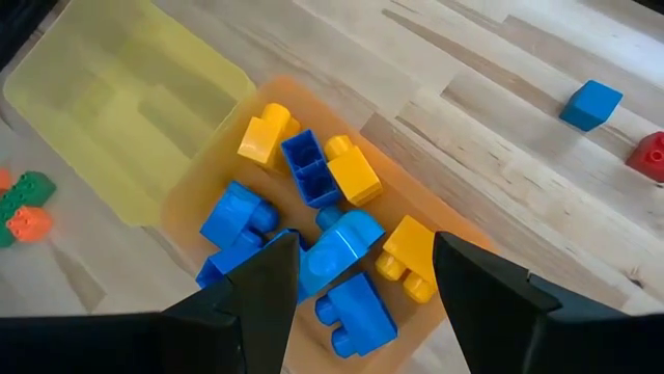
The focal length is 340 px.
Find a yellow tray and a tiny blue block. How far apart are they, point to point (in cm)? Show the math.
Yellow tray: pixel (126, 91), depth ~ 42.9 cm
Tiny blue block: pixel (322, 195), depth ~ 30.9 cm
Difference across the image ~ 28.9 cm
Depth difference = 42.9 - 30.9 = 12.0 cm
Straight-line distance = sqrt(difference across the image**2 + depth difference**2) = sqrt(28.9**2 + 12.0**2) = 31.3 cm
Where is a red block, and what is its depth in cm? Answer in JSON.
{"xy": [646, 159], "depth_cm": 29.3}
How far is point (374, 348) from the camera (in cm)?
29.4
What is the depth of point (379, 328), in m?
0.295
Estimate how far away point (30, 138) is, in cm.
44.7
